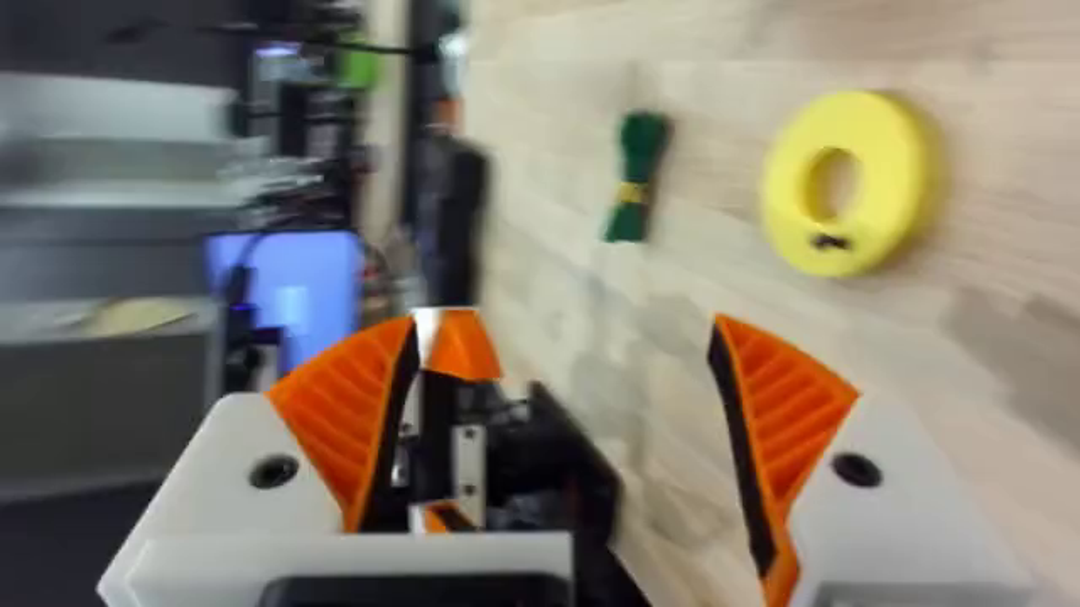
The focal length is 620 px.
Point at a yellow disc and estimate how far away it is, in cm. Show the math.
Location: (856, 123)
Edges: (847, 91), (847, 275)
Apparent span = 275 - 91 = 184 px
Real span: about 8.7 cm
Distance from the camera = focal length * real span / apparent span = 620 * 8.7 / 184 = 29.3 cm
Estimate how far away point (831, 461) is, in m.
0.098
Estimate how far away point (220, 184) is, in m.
4.267
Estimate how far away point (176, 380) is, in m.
2.510
